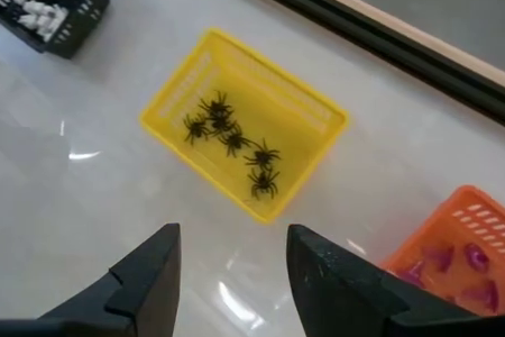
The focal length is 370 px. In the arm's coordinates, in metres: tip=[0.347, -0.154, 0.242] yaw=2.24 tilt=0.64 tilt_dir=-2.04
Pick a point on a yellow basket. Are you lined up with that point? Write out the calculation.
Yellow basket: pixel (285, 116)
Spot straight below the gripper: (297, 256)
Offset right in the picture: about -0.004 m
Offset up in the picture: about 0.132 m
Picture right, in the arm's axes = (cos(yaw), sin(yaw)) = (cos(2.24), sin(2.24)) = (-0.620, 0.784)
Picture up, in the arm's axes = (-sin(yaw), cos(yaw)) = (-0.784, -0.620)
Move = offset right * picture right + offset up * picture up = -0.004 * (-0.620, 0.784) + 0.132 * (-0.784, -0.620) = (-0.101, -0.085) m
Goal = tip + move = (0.347, -0.154) + (-0.101, -0.085) = (0.246, -0.239) m
Distance to move = sqrt((-0.101)^2 + (-0.085)^2) = 0.132 m
Lined up (within 0.02 m)? 0.132 >= 0.02, so no
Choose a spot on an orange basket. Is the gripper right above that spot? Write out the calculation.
Orange basket: pixel (475, 256)
Spot straight below the gripper: (297, 256)
Offset right in the picture: about 0.143 m
Offset up in the picture: about -0.001 m
Picture right, in the arm's axes = (cos(yaw), sin(yaw)) = (cos(2.24), sin(2.24)) = (-0.620, 0.784)
Picture up, in the arm's axes = (-sin(yaw), cos(yaw)) = (-0.784, -0.620)
Move = offset right * picture right + offset up * picture up = 0.143 * (-0.620, 0.784) + (-0.001) * (-0.784, -0.620) = (-0.088, 0.113) m
Goal = tip + move = (0.347, -0.154) + (-0.088, 0.113) = (0.259, -0.041) m
Distance to move = sqrt((-0.088)^2 + 0.113^2) = 0.143 m
Lined up (within 0.02 m)? 0.143 >= 0.02, so no
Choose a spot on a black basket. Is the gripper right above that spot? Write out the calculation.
Black basket: pixel (73, 33)
Spot straight below the gripper: (297, 256)
Offset right in the picture: about -0.237 m
Offset up in the picture: about 0.254 m
Picture right, in the arm's axes = (cos(yaw), sin(yaw)) = (cos(2.24), sin(2.24)) = (-0.620, 0.784)
Picture up, in the arm's axes = (-sin(yaw), cos(yaw)) = (-0.784, -0.620)
Move = offset right * picture right + offset up * picture up = -0.237 * (-0.620, 0.784) + 0.254 * (-0.784, -0.620) = (-0.052, -0.343) m
Goal = tip + move = (0.347, -0.154) + (-0.052, -0.343) = (0.295, -0.497) m
Distance to move = sqrt((-0.052)^2 + (-0.343)^2) = 0.347 m
Lined up (within 0.02 m)? 0.347 >= 0.02, so no
